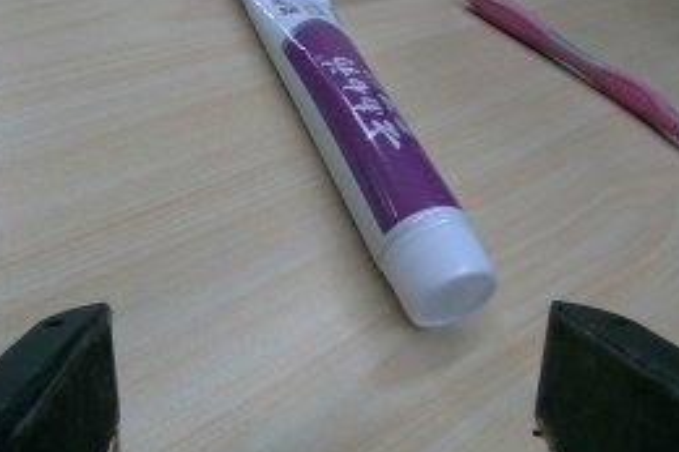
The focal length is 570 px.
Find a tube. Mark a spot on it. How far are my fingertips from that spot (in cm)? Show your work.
Where the fingertips would meet: at (333, 330), depth ≈ 11.4 cm
Tube: at (353, 124), depth ≈ 18.5 cm
Ahead = object depth - fingertip depth = 18.5 - 11.4 = 7.1 cm
Right of the fingertips ≈ 1.3 cm
Down from the fingertips ≈ -6.3 cm
Total distance = √(ahead² + right² + down²) = √(7.1² + 1.3² + (-6.3)²) = 9.6 cm
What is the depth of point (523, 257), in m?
0.202
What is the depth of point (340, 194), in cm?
20.2
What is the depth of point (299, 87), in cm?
21.0
